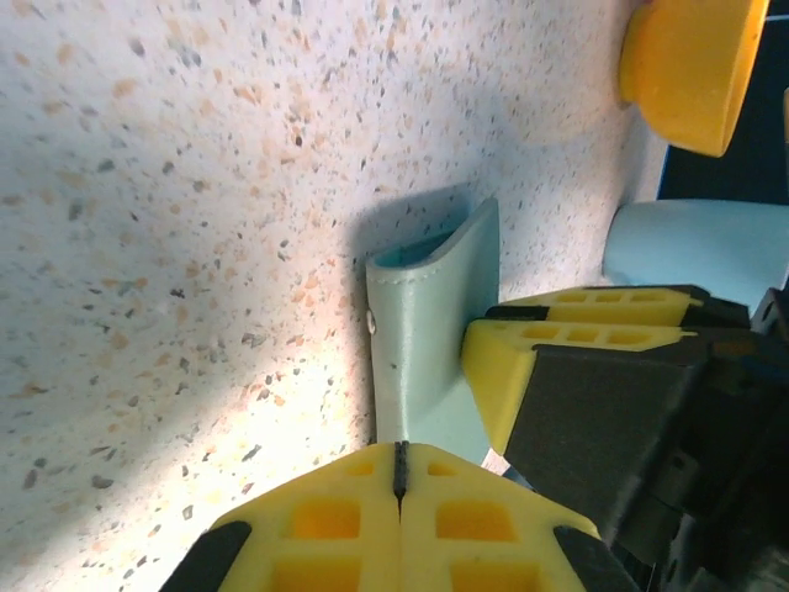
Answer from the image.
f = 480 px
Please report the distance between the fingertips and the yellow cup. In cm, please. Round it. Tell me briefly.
The yellow cup is 26 centimetres away.
